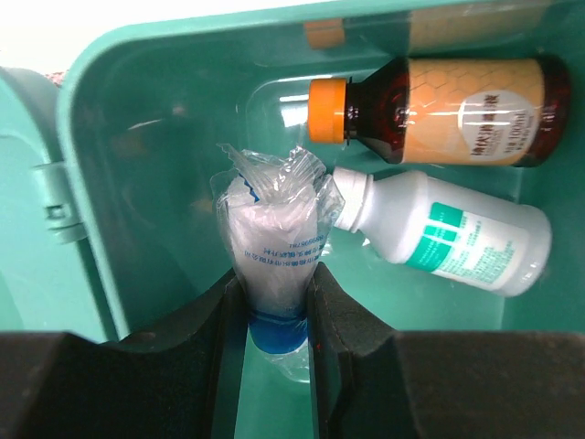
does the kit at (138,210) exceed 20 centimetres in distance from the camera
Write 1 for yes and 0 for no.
0
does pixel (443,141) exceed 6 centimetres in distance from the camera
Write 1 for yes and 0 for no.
1
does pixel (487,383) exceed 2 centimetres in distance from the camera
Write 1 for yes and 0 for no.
1
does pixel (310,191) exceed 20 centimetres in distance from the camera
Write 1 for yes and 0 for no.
0
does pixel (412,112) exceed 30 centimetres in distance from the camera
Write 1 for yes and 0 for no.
0
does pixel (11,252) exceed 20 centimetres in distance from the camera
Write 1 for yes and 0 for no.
0
